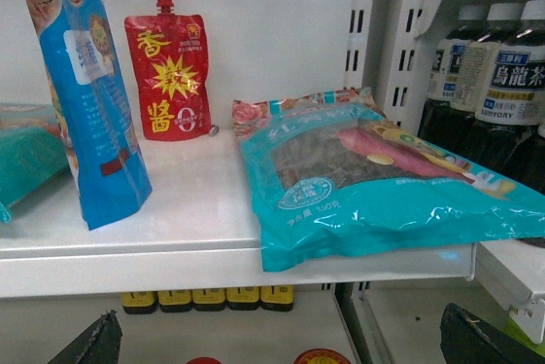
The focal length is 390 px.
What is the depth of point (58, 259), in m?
0.278
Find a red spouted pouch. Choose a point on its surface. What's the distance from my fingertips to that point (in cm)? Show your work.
Where the fingertips would meet: pixel (275, 328), depth ≈ 10.0 cm
Red spouted pouch: pixel (168, 45), depth ≈ 48.5 cm
Forward = object depth - fingertip depth = 48.5 - 10.0 = 38.5 cm
Right of the fingertips ≈ -10.0 cm
Down from the fingertips ≈ -26.8 cm
Straight-line distance = sqrt(forward^2 + right^2 + down^2) = sqrt(38.5^2 + (-10.0)^2 + (-26.8)^2) = 48.0 cm
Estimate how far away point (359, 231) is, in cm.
25.6
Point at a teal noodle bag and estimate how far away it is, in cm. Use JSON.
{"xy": [345, 184], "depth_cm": 28.4}
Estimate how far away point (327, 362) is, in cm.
44.9
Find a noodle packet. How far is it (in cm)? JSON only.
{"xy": [88, 91], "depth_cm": 26.9}
